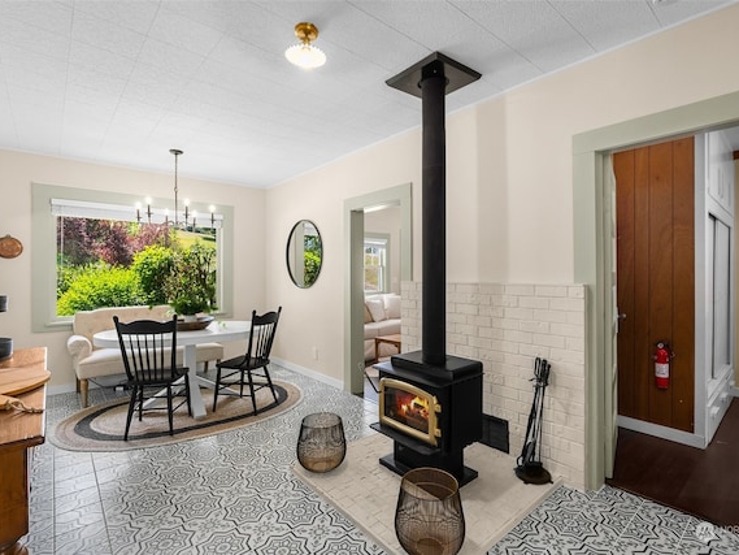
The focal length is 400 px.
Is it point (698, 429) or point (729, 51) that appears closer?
point (729, 51)

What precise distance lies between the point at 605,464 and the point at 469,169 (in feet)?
6.93

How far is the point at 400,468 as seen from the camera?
2.46m

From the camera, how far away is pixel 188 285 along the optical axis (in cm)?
433

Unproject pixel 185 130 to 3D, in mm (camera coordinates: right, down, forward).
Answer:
(-1549, -1235, 3429)

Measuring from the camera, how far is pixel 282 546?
74.4 inches

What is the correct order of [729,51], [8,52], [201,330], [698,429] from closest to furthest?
[729,51], [8,52], [698,429], [201,330]

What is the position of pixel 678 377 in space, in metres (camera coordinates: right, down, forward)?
(2.32, 0.75, 2.99)

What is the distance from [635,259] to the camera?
324 centimetres

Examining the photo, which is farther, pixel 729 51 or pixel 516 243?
pixel 516 243

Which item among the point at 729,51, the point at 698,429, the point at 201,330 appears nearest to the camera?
the point at 729,51

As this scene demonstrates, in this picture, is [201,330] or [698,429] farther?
[201,330]

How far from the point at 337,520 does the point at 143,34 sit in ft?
8.76

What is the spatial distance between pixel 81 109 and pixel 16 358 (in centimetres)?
184

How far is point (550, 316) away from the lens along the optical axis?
2.43 metres

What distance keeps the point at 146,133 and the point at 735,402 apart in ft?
19.4

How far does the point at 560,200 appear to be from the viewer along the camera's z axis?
2.43 meters

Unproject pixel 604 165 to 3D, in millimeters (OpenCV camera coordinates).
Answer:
(1391, -661, 2366)

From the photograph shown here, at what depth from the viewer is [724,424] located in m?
3.24

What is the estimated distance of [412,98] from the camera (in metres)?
2.82

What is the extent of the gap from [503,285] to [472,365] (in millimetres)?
658

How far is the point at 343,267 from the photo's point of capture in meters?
4.20

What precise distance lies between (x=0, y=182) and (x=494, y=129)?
452cm
